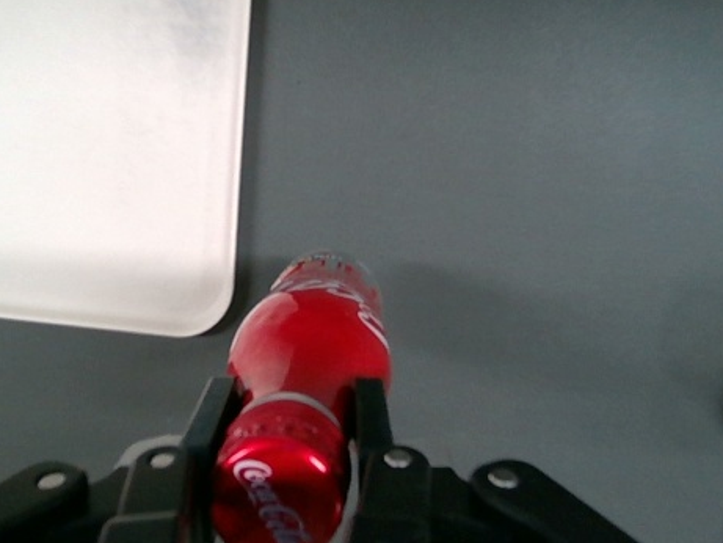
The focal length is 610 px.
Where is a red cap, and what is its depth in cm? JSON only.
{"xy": [281, 471], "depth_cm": 11.2}
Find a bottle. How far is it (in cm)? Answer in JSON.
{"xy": [312, 336], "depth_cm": 16.1}
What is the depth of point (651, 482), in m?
0.377
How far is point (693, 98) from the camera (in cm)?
35.5
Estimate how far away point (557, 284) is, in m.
0.370
